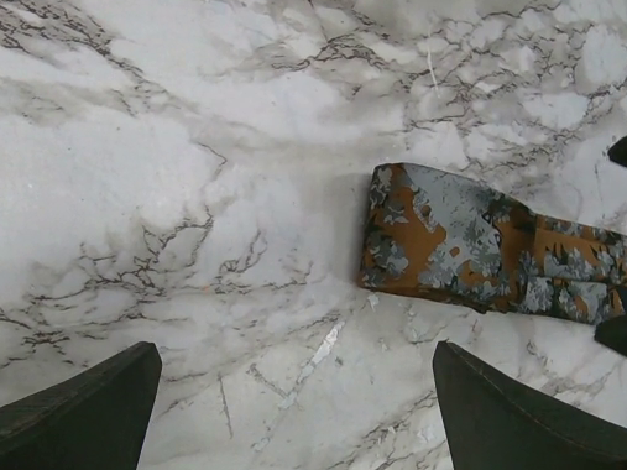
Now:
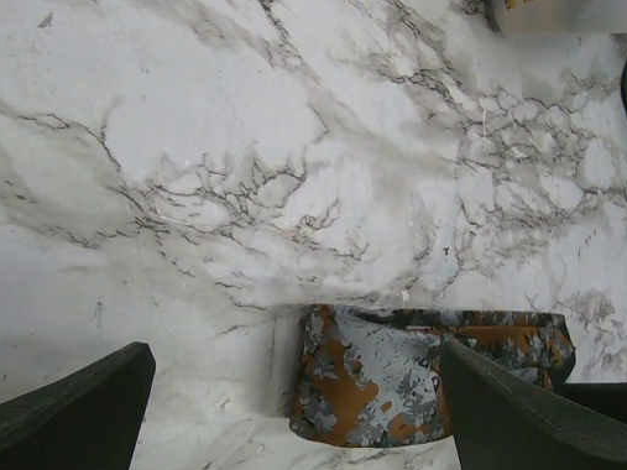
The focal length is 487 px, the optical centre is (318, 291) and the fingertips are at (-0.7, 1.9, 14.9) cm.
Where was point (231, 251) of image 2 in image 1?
[147, 331]
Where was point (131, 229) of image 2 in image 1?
[24, 350]
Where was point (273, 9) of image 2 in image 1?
[114, 49]
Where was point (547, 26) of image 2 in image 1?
out of view
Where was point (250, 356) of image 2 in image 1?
[202, 424]
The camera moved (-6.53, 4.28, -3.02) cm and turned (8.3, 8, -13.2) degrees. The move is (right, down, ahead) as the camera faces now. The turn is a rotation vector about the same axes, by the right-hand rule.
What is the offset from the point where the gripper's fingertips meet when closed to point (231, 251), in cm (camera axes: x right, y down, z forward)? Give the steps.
Match in image 1: (147, 331)
Lens distortion: small
Without the rotation = (147, 331) rotated by (-8.3, -8, 13.2) degrees = (49, 356)
Shift in x = 49 − 231 = -182 px
Pixels from centre = 49 − 318 = -269 px
Depth = (focal length × move right − pixels from centre × move ahead) ÷ shift = (487 × (-6.53) − (-269) × (-3.02)) ÷ (-182) = (-3180.11 − 812.38) ÷ (-182) = -3992.49 ÷ (-182) = 21.9 cm
Right of the camera = (x − centre x) × depth ÷ focal length = (231 − 318) × 21.9 ÷ 487 = -3.9 cm
Down from the camera = (y − centre y) × depth ÷ focal length = (251 − 291) × 21.9 ÷ 487 = -1.8 cm
Offset = (right, down, depth) − fingertips = (-3.9, -1.8, 21.9) − (-0.7, 1.9, 14.9) = (-3.2, -3.7, 7.0) cm
Would closing now pinch that exact spot? no
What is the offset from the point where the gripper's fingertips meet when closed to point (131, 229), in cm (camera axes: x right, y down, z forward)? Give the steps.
Match in image 1: (24, 350)
Lens distortion: small
Without the rotation = (24, 350) rotated by (-8.3, -8, 13.2) degrees = (-100, 346)
Shift in x = -100 − 131 = -231 px
Pixels from centre = -100 − 318 = -418 px
Depth = (focal length × move right − pixels from centre × move ahead) ÷ shift = (487 × (-6.53) − (-418) × (-3.02)) ÷ (-231) = (-3180.11 − 1262.36) ÷ (-231) = -4442.47 ÷ (-231) = 19.2 cm
Right of the camera = (x − centre x) × depth ÷ focal length = (131 − 318) × 19.2 ÷ 487 = -7.4 cm
Down from the camera = (y − centre y) × depth ÷ focal length = (229 − 291) × 19.2 ÷ 487 = -2.4 cm
Offset = (right, down, depth) − fingertips = (-7.4, -2.4, 19.2) − (-0.7, 1.9, 14.9) = (-6.7, -4.3, 4.3) cm
Would closing now pinch that exact spot? no
